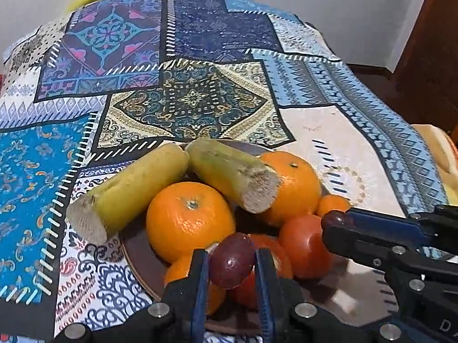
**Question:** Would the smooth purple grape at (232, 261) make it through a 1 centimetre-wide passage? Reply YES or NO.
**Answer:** NO

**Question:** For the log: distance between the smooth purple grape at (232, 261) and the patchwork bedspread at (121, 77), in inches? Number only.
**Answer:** 14

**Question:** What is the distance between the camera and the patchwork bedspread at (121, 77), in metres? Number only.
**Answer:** 0.37

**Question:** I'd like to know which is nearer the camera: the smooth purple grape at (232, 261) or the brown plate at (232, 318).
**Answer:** smooth purple grape

